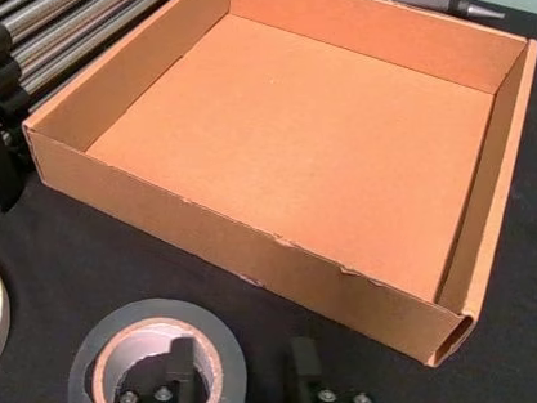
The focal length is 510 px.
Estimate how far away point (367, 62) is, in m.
0.332
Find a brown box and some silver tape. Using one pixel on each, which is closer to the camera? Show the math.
Brown box: at (138, 191), depth ~ 21.5 cm
Silver tape: at (99, 371), depth ~ 18.4 cm
Comparison: 18.4 < 21.5
Closer to the camera: silver tape
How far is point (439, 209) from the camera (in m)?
0.251
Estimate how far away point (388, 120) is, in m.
0.294
